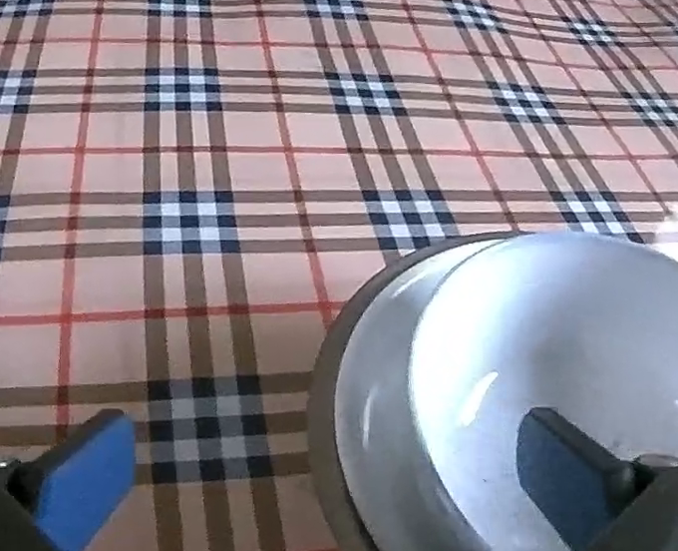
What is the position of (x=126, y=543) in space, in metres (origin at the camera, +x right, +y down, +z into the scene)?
(-0.066, 0.083, 0.213)

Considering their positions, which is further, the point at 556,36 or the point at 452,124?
the point at 556,36

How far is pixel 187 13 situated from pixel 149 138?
12.8 cm

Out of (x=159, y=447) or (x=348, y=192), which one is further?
(x=348, y=192)

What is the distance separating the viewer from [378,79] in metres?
0.41

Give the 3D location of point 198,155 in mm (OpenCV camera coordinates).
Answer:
(-66, -56, 341)

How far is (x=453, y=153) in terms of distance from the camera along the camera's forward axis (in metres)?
0.37

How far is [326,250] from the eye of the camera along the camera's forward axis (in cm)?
31.0

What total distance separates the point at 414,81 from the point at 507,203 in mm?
106

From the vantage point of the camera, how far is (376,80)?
0.41 metres

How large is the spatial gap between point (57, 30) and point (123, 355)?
23.3 centimetres

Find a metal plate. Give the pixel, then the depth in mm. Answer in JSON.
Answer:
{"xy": [364, 419], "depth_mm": 187}

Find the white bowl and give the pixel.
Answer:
[613,399]

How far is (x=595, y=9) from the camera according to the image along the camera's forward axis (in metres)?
0.54

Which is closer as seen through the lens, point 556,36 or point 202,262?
point 202,262

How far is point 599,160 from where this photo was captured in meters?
0.40

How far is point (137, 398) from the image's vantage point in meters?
0.25

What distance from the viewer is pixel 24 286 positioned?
0.27 meters

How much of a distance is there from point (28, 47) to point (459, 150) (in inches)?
9.67
